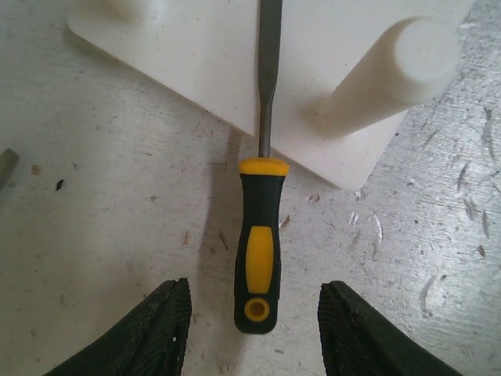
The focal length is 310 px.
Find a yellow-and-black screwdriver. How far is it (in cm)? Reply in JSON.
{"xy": [259, 258], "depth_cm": 10.1}
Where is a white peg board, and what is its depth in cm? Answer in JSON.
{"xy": [188, 55], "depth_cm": 10.8}
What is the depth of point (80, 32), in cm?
10.9
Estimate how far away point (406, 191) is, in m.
0.121
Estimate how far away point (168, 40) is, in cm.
10.8
